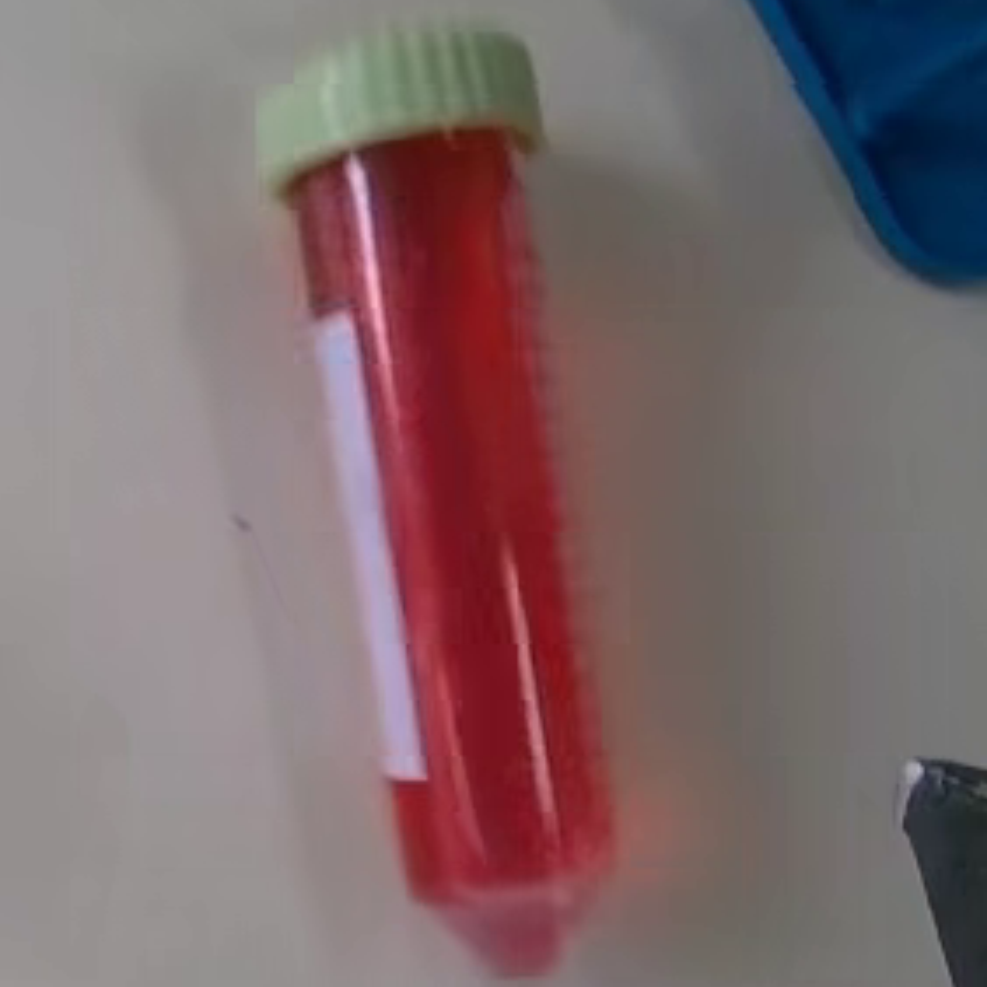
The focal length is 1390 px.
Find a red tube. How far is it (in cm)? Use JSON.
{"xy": [449, 526], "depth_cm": 16.4}
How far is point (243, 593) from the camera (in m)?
0.181
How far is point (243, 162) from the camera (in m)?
0.179
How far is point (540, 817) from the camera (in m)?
0.168
